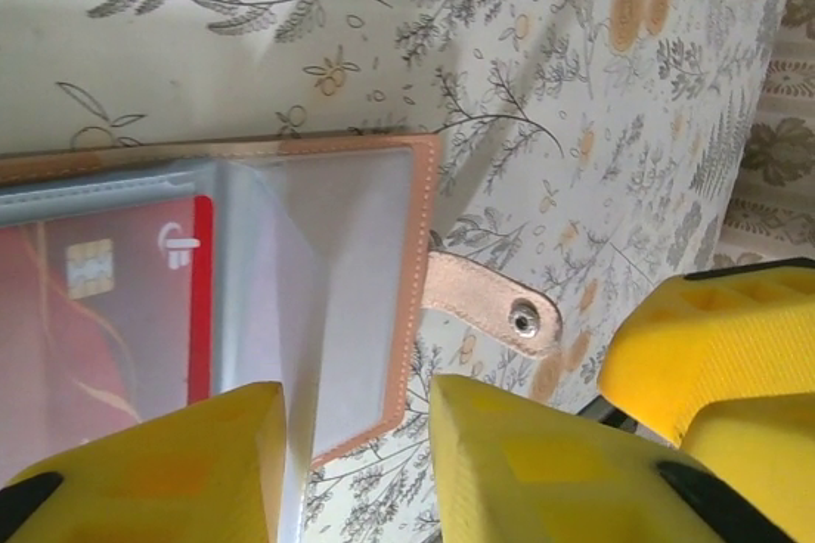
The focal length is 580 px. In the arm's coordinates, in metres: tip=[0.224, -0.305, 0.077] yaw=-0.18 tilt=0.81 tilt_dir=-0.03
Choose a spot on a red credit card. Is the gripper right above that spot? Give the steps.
Red credit card: at (65, 328)
Spot straight below the gripper: (197, 302)
Error right in the picture ~ -0.028 m
Error up in the picture ~ 0.006 m (as if seen from straight overhead; perspective puts the point's pixel below the landing spot)
Picture right, in the arm's axes = (cos(yaw), sin(yaw)) = (cos(-0.18), sin(-0.18)) = (0.984, -0.179)
Picture up, in the arm's axes = (-sin(yaw), cos(yaw)) = (0.179, 0.984)
Move = error right * picture right + error up * picture up = -0.028 * (0.984, -0.179) + 0.006 * (0.179, 0.984) = (-0.026, 0.011) m
Target = tip + move = (0.224, -0.305) + (-0.026, 0.011) = (0.198, -0.294) m
Distance to move = sqrt((-0.026)**2 + 0.011**2) = 0.028 m
Lined up (within 0.02 m)? 0.028 >= 0.02, so no
